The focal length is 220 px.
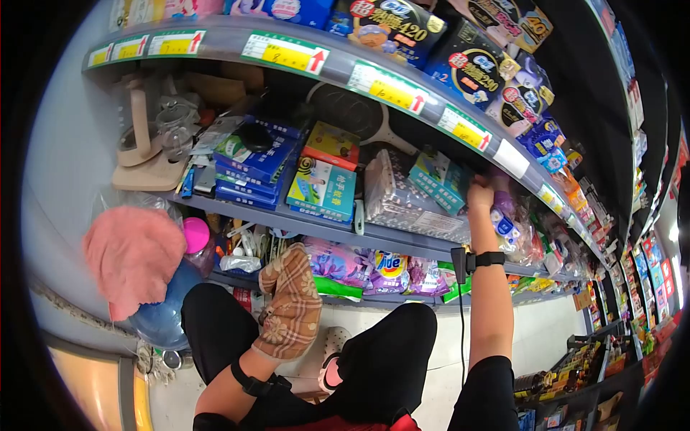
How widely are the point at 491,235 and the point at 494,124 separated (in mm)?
202

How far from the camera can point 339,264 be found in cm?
66.8

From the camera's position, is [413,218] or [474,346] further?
[413,218]

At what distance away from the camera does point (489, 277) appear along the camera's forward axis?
0.324 m

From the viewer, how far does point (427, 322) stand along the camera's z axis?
446 millimetres

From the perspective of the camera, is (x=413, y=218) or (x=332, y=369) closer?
(x=413, y=218)

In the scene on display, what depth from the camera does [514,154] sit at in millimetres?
290

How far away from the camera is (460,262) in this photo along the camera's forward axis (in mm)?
372

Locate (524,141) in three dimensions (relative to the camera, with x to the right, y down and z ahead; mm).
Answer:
(334, -154, 337)

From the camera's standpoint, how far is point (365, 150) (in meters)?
0.698

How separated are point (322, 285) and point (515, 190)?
2.507ft

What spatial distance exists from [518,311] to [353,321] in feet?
4.371

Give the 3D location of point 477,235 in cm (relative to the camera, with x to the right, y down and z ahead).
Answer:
(22.7, 3.4, 38.4)

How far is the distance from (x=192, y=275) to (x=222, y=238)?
0.652 ft

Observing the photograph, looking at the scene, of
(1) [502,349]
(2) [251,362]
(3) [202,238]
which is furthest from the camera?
(3) [202,238]

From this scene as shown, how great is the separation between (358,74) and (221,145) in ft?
1.033

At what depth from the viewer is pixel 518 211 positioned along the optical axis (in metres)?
0.700

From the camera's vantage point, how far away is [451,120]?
0.249 metres

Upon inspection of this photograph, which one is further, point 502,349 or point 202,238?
point 202,238

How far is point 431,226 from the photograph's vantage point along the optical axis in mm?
527

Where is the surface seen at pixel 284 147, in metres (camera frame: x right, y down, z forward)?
(-0.159, -0.150, 0.437)

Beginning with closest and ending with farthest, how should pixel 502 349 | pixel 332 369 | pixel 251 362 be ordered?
pixel 502 349 < pixel 251 362 < pixel 332 369

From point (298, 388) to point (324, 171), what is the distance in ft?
2.508
